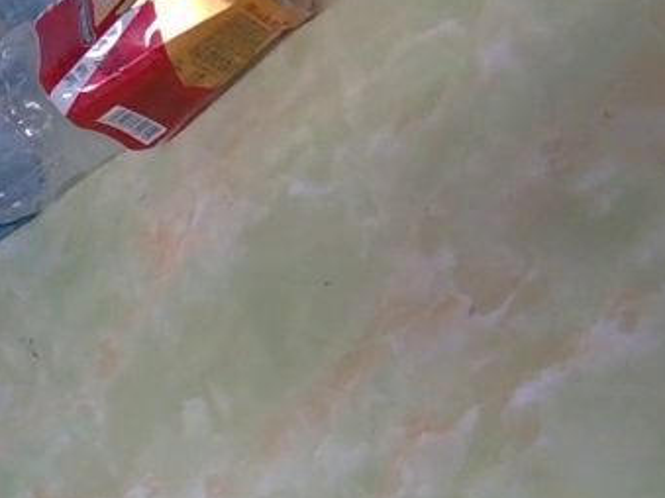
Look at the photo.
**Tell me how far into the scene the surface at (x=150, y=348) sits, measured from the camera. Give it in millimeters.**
294

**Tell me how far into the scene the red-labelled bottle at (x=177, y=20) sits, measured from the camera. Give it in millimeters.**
256

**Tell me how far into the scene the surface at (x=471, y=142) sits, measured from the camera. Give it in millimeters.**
230

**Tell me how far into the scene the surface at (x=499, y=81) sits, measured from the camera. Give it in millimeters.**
230

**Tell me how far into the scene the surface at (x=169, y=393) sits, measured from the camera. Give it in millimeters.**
282

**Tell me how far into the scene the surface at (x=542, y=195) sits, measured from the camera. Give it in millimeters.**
213

